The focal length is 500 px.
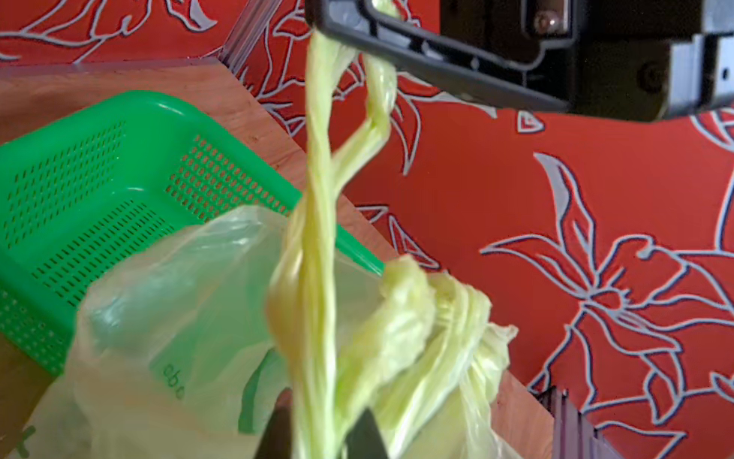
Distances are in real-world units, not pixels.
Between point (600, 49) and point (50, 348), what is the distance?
34.5 cm

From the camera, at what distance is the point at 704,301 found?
712mm

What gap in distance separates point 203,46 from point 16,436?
23.85 inches

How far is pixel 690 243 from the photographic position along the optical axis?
27.41 inches

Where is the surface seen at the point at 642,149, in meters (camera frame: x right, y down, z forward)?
(0.353, -0.101, 0.678)

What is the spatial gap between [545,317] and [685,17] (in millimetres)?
705

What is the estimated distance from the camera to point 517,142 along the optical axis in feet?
2.394

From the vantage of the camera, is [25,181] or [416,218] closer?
[25,181]

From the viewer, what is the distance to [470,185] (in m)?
0.778

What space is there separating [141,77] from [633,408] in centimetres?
80.1

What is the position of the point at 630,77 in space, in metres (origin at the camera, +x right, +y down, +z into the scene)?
(0.073, -0.041, 0.144)

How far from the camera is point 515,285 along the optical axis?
0.798 metres

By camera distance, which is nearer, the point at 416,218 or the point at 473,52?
the point at 473,52

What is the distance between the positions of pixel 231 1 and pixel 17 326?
0.578m

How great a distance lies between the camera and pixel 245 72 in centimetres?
85.5

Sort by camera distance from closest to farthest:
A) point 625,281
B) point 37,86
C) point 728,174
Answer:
point 37,86 < point 728,174 < point 625,281

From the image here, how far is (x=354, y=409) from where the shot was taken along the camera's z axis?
0.093m

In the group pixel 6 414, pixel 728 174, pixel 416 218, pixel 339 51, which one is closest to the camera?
pixel 339 51

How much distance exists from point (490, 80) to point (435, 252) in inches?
27.26

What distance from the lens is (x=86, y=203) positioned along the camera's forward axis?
0.434 meters

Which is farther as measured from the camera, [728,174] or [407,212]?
[407,212]

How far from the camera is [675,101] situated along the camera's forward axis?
0.454ft

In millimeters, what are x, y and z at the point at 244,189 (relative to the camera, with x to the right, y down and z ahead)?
(-125, -40, 502)
